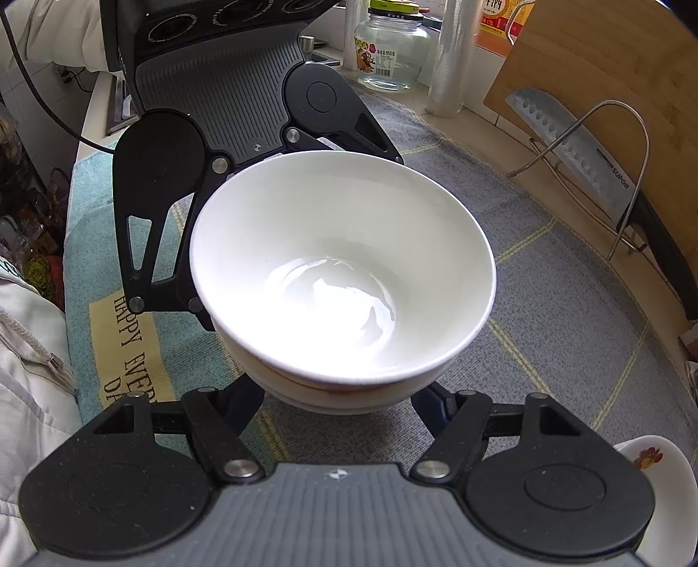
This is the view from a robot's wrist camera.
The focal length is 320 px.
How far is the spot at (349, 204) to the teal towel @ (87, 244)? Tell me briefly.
Approximately 24.6 cm.

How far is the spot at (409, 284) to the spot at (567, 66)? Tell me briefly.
Approximately 30.8 cm.

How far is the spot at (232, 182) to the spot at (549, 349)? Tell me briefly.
Approximately 22.1 cm.

